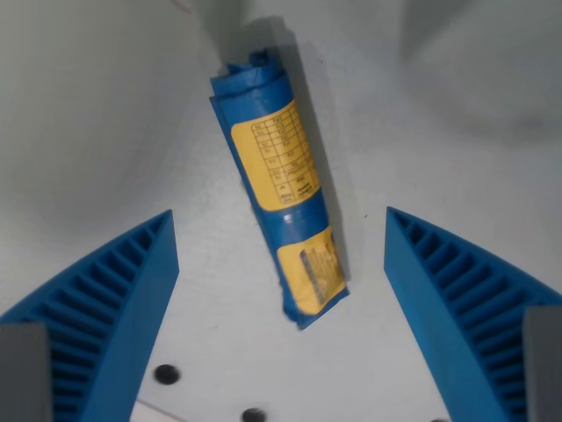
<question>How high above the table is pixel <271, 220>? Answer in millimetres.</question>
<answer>25</answer>
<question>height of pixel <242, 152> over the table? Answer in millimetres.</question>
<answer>23</answer>
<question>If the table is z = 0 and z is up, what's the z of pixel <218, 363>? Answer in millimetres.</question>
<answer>0</answer>
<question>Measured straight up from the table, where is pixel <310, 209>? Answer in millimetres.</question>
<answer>26</answer>
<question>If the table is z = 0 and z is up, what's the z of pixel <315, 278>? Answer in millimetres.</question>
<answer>27</answer>
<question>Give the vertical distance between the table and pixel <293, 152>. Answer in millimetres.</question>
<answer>27</answer>
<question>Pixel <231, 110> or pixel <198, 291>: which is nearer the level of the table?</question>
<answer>pixel <198, 291></answer>
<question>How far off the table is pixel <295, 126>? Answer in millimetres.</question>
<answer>24</answer>
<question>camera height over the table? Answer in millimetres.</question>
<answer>266</answer>
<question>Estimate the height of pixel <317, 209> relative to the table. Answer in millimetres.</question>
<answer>24</answer>
